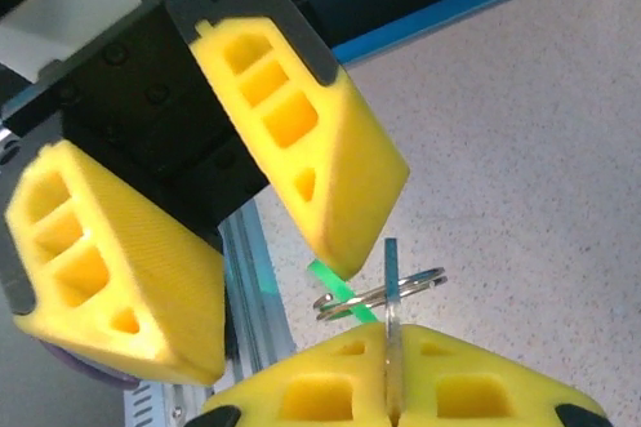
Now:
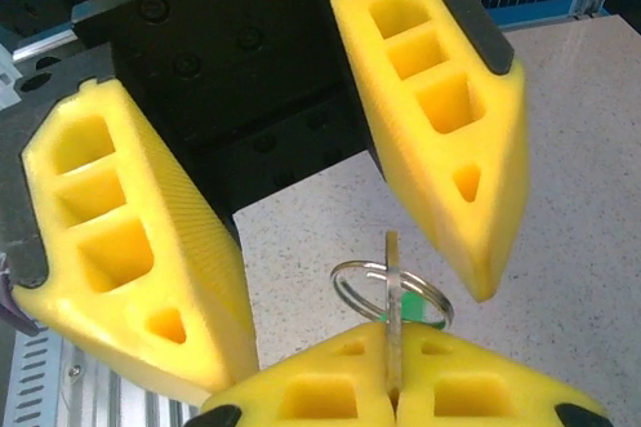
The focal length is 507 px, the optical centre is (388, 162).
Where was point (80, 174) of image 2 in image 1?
moved
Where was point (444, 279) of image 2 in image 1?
[511, 264]
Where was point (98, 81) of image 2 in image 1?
moved
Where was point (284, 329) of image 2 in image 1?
hidden
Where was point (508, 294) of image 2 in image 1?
[583, 268]
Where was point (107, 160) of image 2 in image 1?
moved
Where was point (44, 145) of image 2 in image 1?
moved
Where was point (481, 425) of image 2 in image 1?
on the gripper
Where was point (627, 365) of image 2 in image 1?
out of view
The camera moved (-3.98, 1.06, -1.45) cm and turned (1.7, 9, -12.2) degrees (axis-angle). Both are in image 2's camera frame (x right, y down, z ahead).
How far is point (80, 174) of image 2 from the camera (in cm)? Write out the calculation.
Match in image 1: it moved, so can't triangulate
Depth by eye ≈ 8.7 cm
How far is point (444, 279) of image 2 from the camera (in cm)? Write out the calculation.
Match in image 1: (511, 264)
Lens distortion: small
Corrected for the turn = (511, 264) rotated by (-1.7, -9, 12.2) degrees = (405, 292)
Parallax in x = 405 − 444 = -39 px
Pixels from centre = 405 − 388 = 17 px
Depth = (focal length × move right − pixels from centre × move ahead) / parallax = (507 × (-3.98) − 17 × (-1.45)) / (-39) = (-2017.86 − (-24.65)) / (-39) = -1993.21 / (-39) = 51.1 cm
